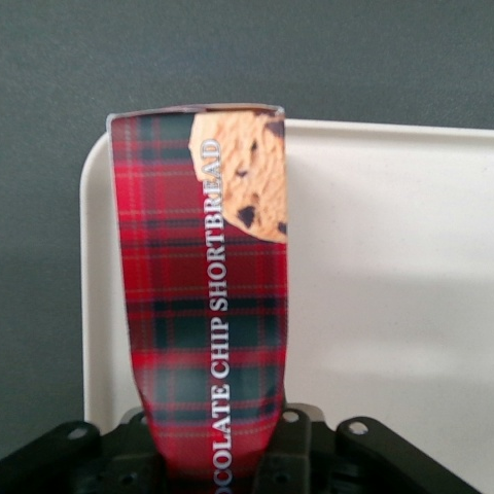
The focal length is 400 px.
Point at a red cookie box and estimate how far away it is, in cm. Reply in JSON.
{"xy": [203, 310], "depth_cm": 9.6}
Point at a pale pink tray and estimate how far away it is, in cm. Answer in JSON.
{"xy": [417, 310], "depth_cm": 19.5}
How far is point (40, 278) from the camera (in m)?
0.191
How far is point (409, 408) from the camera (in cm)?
20.1
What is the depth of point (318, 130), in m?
0.181
